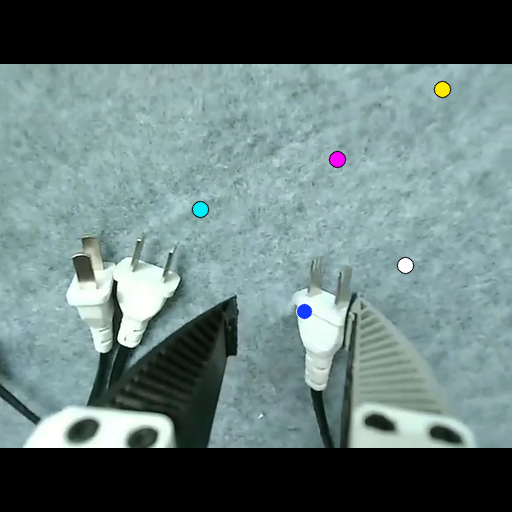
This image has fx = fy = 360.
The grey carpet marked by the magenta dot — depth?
It's about 0.125 m away.
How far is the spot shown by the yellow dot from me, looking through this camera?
About 0.115 m.
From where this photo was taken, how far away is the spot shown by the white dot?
I'd say 0.137 m.
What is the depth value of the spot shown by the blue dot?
It's 0.140 m away.
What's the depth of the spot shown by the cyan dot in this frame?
Maybe 0.137 m.
